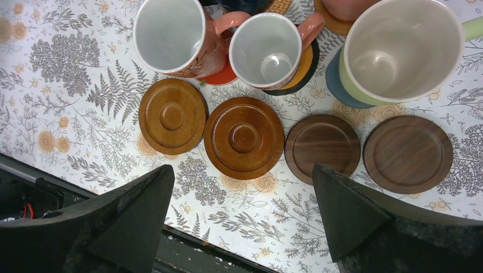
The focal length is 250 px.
If this photo were rotated a quarter turn clockwise, would the pale green mug at (401, 55) end up below or above the pink mug at (181, 48)?
below

If the pink mug at (181, 48) and the pale green mug at (401, 55) swapped places, on which side of the pink mug at (181, 48) would the pale green mug at (401, 55) then be in the image, right or left?
left

